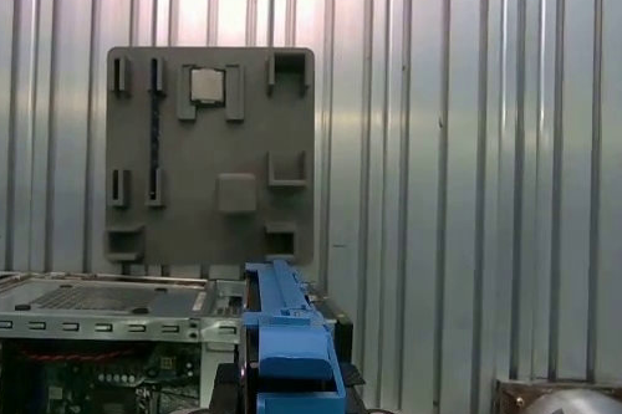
[request] Is the small chip slimmer than 2 inches? True or false?
[reply] True
[request] Does the small chip have to shift right or left so it's in the horizontal middle of the photo?
[reply] right
[request] If the camera stays put, does the grey parts tray located at (209, 161) need to go right or left to end up horizontally centred?
[reply] right
[request] Relative to the photo, should the grey parts tray located at (209, 161) be pushed down or up so it arrives at the small chip?
[reply] up
